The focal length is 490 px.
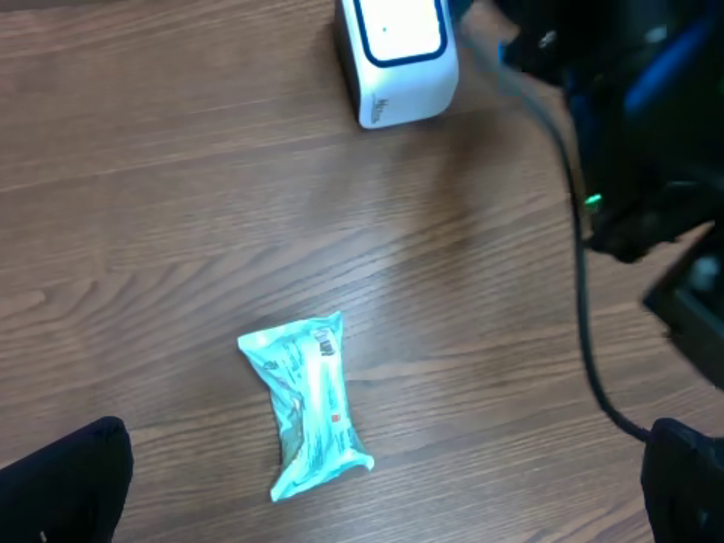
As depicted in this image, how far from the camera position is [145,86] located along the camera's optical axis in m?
0.442

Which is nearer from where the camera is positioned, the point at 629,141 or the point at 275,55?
the point at 629,141

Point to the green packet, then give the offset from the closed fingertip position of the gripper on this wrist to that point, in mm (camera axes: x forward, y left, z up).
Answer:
[308, 400], offset (275, 43, -63)

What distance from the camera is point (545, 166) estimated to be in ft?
1.543

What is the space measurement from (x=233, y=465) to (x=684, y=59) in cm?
38.1

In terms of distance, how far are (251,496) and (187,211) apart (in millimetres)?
239

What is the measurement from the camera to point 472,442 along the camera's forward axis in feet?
1.345

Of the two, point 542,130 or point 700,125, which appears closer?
point 700,125

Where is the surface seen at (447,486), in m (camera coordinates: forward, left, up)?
(0.401, -0.071, -0.178)

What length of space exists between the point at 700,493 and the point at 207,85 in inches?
18.47

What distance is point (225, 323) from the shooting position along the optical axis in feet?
1.337

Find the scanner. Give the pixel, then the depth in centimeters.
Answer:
(397,61), 40.0 centimeters

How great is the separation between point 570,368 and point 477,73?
29.8cm

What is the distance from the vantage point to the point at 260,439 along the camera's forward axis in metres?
0.392

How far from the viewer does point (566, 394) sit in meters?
0.427

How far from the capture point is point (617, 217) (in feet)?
0.664

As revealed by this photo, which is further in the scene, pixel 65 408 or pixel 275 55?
pixel 275 55

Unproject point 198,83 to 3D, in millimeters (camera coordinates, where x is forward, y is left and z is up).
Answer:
(448, 148, 170)

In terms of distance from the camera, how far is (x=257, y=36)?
0.464 m
